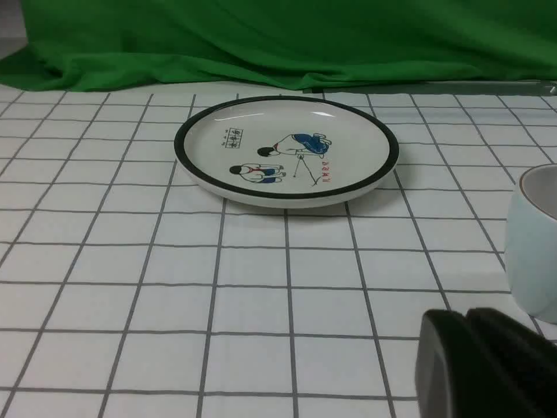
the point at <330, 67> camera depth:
60.1 cm
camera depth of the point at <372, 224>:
38.8 cm
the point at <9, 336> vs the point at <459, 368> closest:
the point at <459, 368>
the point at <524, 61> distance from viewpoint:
61.2 cm
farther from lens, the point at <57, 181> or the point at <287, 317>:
the point at <57, 181>
